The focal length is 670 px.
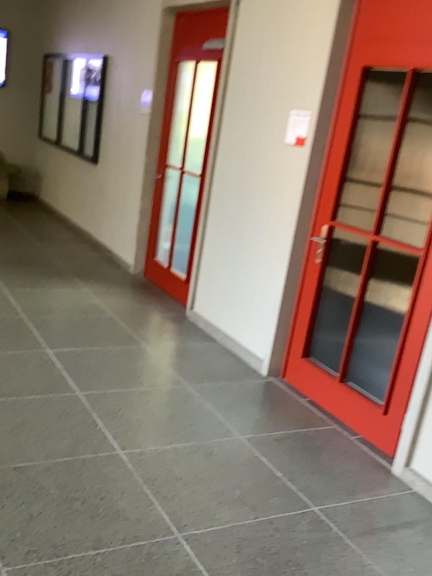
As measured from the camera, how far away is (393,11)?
12.0ft

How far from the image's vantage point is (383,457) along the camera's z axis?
3.50 metres

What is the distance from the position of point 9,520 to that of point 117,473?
1.86 feet

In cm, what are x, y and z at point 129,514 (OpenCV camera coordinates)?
(-35, 92, 267)

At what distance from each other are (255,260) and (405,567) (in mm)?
2507

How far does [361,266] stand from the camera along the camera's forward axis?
3782 millimetres

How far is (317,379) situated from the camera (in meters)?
4.14

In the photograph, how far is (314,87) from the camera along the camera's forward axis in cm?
407

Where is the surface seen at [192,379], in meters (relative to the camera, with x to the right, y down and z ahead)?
(-0.15, 0.57, 4.12)

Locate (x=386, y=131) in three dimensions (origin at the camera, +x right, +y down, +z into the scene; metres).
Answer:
(0.97, -0.89, 3.86)

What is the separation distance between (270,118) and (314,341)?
60.4 inches

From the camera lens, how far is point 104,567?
7.66ft

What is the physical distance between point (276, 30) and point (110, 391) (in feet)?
8.52

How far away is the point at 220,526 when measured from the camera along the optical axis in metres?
2.68

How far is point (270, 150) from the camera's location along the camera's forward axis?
4553 millimetres

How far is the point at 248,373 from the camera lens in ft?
14.4
